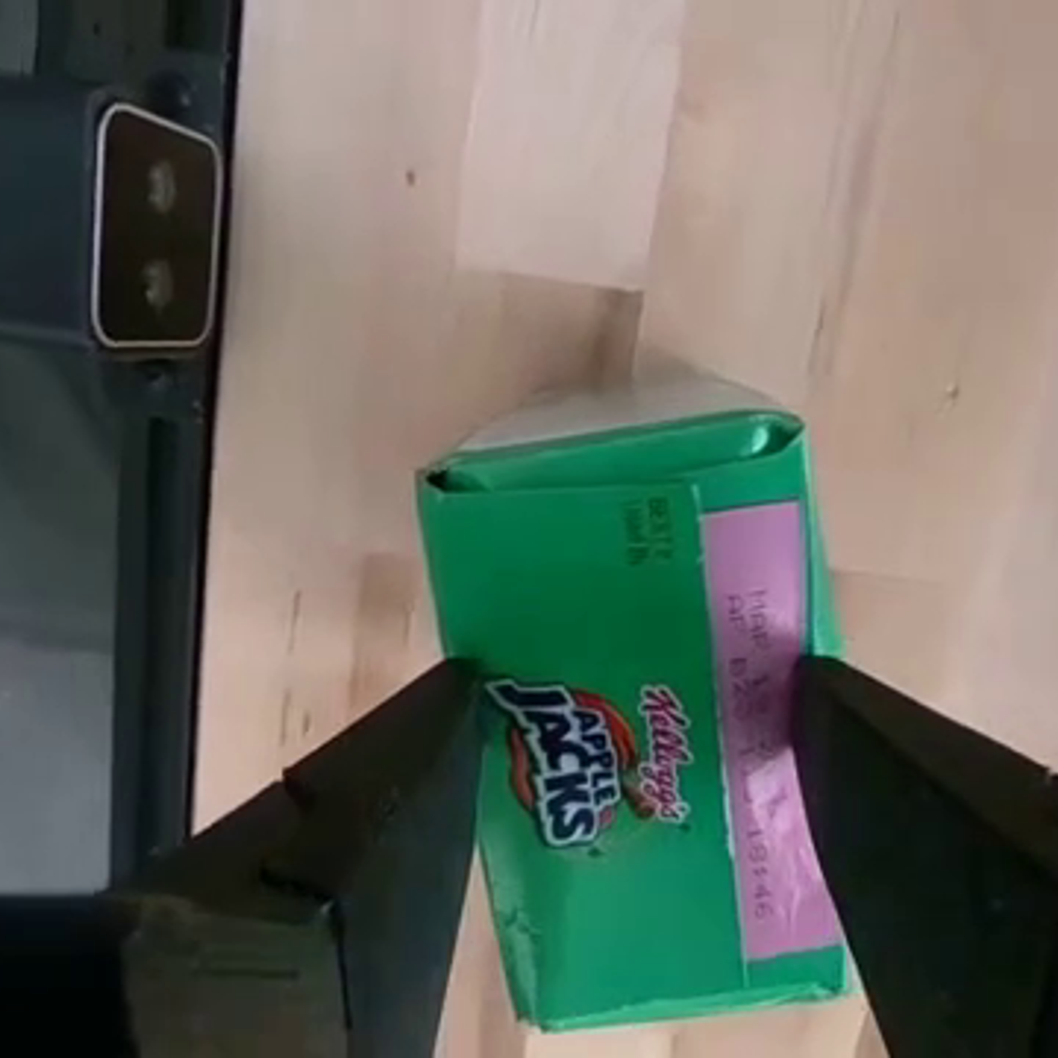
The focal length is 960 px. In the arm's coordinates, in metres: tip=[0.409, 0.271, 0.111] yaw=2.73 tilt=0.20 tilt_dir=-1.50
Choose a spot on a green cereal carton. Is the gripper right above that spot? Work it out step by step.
Green cereal carton: pixel (621, 542)
Going straight down, the gripper lands at: (651, 694)
Error right in the picture: about -0.003 m
Error up in the picture: about 0.019 m
Picture right, in the arm's axes = (cos(yaw), sin(yaw)) = (cos(2.73), sin(2.73)) = (-0.916, 0.400)
Picture up, in the arm's axes = (-sin(yaw), cos(yaw)) = (-0.400, -0.916)
Move = error right * picture right + error up * picture up = -0.003 * (-0.916, 0.400) + 0.019 * (-0.400, -0.916) = (-0.005, -0.019) m
New position = tip + move = (0.409, 0.271) + (-0.005, -0.019) = (0.404, 0.252) m
Length of the move = sqrt((-0.005)^2 + (-0.019)^2) = 0.01965 m
Lined up (within 0.02 m)? 0.01965 < 0.02, so yes
